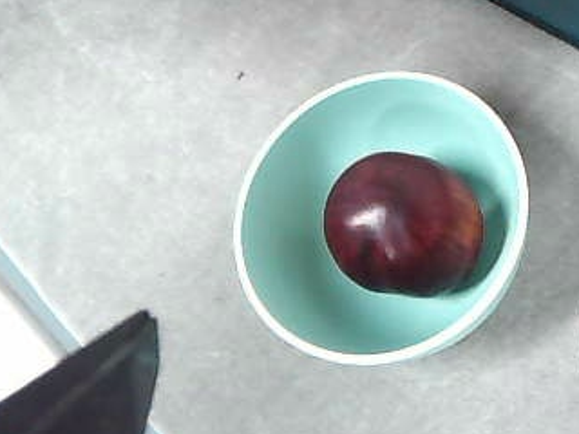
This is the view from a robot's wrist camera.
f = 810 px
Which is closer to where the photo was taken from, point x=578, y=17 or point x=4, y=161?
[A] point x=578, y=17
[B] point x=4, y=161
A
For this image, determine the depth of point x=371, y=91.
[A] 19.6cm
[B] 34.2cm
B
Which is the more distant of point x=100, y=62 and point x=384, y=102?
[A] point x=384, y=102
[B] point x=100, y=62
B
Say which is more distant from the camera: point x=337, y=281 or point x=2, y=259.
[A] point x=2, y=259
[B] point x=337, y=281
A
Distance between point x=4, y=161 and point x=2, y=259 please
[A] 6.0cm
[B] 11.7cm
A
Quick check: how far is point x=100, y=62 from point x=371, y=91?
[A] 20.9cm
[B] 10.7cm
A
